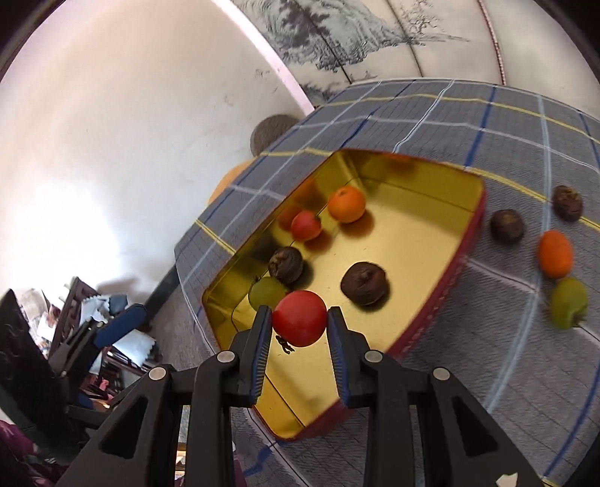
Would the camera flash's light be weaker by the time it reached the orange fruit at [347, 205] than at the small red tomato at [300, 315]?
A) yes B) no
Answer: A
Would the orange fruit at [347, 205] need a longer hook than the small red tomato at [300, 315] to pull it in to the camera?
A) no B) yes
Answer: B
